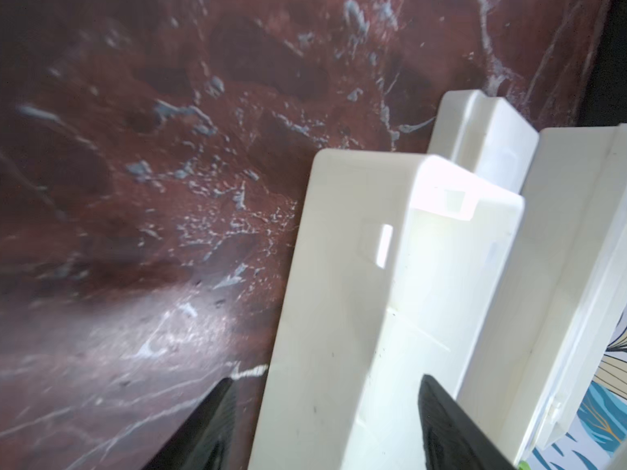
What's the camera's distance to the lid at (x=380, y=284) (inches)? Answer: 3.6 inches
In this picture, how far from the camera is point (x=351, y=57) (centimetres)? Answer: 13.1 centimetres
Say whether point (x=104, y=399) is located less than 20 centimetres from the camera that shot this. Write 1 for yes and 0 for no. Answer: 1
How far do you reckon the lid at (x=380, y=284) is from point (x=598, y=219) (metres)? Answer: 0.257 metres
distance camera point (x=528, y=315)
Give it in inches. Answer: 10.3 inches
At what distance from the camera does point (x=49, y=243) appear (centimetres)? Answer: 9.2 centimetres
